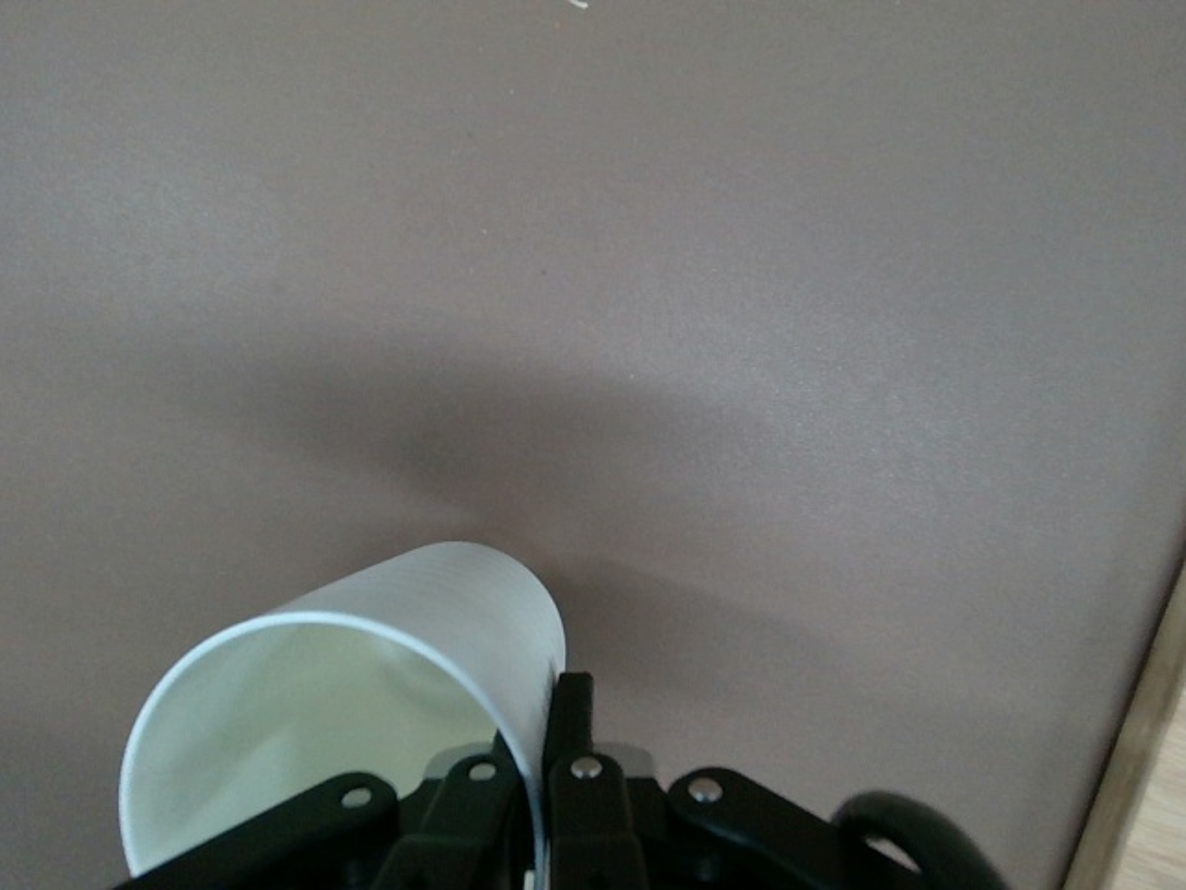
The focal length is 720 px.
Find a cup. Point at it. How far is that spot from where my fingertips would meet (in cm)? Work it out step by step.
Where the fingertips would meet: pixel (550, 709), depth ≈ 16.4 cm
Cup: pixel (427, 653), depth ≈ 12.1 cm
Forward = object depth - fingertip depth = 12.1 - 16.4 = -4.3 cm
Right of the fingertips ≈ -1.8 cm
Down from the fingertips ≈ -2.5 cm
Distance = sqrt(forward^2 + right^2 + down^2) = sqrt((-4.3)^2 + (-1.8)^2 + (-2.5)^2) = 5.3 cm
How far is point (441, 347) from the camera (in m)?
0.227
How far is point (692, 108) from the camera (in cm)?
21.7
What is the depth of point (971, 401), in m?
0.217
